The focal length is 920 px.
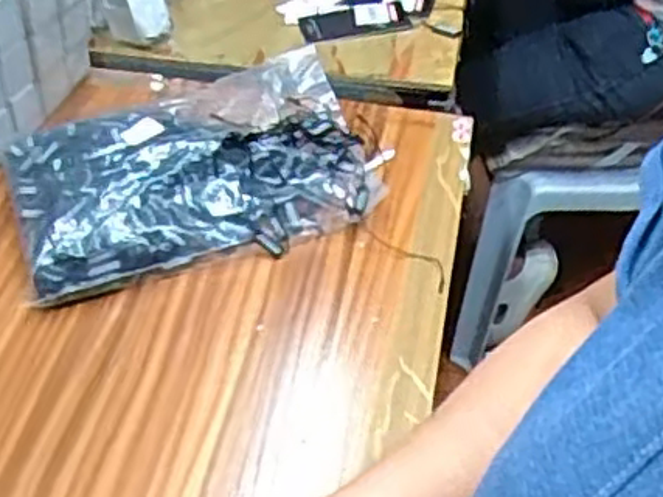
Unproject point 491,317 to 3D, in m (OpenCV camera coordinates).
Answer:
(0.298, 0.129, 1.705)

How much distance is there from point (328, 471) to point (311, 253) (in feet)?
0.649

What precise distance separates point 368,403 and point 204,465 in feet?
0.382

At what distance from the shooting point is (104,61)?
89.5cm

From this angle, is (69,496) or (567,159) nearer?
(69,496)

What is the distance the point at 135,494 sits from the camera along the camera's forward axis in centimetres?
57.4

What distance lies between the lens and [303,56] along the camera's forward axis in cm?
83.4

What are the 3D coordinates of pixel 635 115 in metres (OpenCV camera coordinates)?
(0.451, -0.197, 1.350)

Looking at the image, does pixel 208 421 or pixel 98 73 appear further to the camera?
pixel 98 73

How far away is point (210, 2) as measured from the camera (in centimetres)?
96.3

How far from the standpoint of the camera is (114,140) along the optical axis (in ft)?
2.384

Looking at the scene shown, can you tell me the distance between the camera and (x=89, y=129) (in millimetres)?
730

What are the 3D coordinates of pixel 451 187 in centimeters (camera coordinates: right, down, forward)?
(10.1, -5.2, 77.0)

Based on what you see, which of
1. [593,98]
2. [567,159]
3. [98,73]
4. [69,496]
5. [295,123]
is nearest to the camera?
[69,496]

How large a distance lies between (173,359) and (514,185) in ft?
3.200

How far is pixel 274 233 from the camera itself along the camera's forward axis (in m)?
0.726

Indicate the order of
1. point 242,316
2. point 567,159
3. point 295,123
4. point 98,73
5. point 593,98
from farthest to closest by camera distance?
point 567,159 → point 593,98 → point 98,73 → point 295,123 → point 242,316

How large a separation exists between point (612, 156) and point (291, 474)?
3.529ft

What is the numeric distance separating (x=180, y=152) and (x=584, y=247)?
1.348 m

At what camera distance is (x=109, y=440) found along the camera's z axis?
0.601 metres

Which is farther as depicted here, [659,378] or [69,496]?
[69,496]

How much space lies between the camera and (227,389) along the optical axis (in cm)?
63.3

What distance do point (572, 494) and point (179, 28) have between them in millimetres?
787
